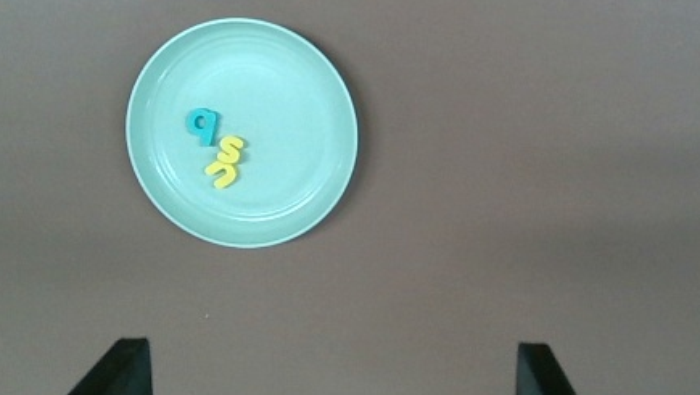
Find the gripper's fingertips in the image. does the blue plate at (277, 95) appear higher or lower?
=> In the image, the blue plate at (277, 95) appears higher than the gripper's fingertips.
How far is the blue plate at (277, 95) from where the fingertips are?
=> It measures 39.8 cm.
